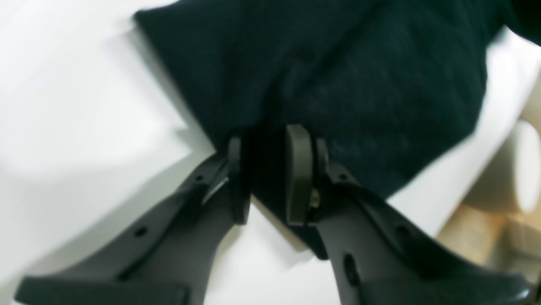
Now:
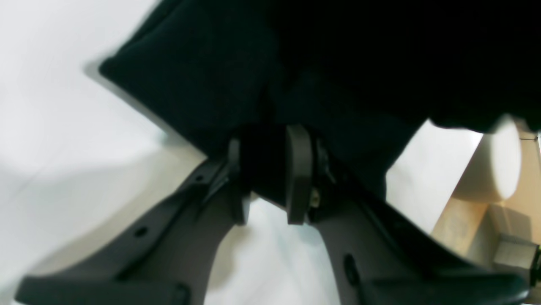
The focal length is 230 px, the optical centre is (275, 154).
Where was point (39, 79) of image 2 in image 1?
out of view
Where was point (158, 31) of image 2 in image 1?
out of view
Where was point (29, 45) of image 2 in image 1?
out of view
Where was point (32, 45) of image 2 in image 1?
out of view
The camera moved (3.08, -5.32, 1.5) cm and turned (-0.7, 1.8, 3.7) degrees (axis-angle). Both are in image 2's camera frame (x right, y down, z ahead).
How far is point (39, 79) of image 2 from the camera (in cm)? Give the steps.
Same point in image 1: out of view, so can't triangulate
Depth ≈ 8.3 cm
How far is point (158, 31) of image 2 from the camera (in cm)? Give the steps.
Same point in image 1: out of view, so can't triangulate
Depth ≈ 10.1 cm
